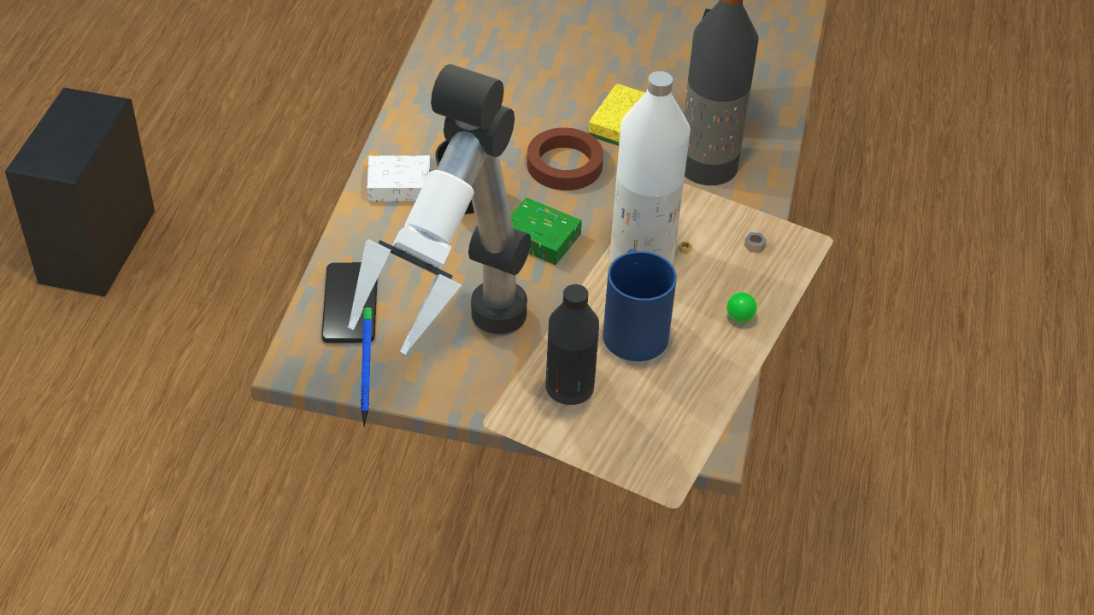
Length of the straight line joining the box located at [397, 177] and the bottle located at [572, 348], in feet? Digits only. Answer: 1.5
Length of the straight line joining point [1027, 249] and the ball located at [741, 307], in feet? Digits only. Answer: 4.9
Length of the straight line joining point [888, 364] and point [1013, 268], in feet? Digits only. Answer: 1.3
Length of the straight line joining point [614, 148] and point [579, 442], in feet? Digits only. Answer: 1.8
Length of the straight line joining point [515, 135] and point [658, 21], in feet? Digits only. Answer: 1.2
Estimate the distance from the camera to the ball located at [741, 307]. Give it in feet. Digits only. Answer: 6.7
What's the distance from my viewpoint to the box located at [397, 177], in feet? Digits only. Answer: 7.3
Estimate the camera's range to point [579, 442]. Give it in feet. Digits only. Answer: 6.4
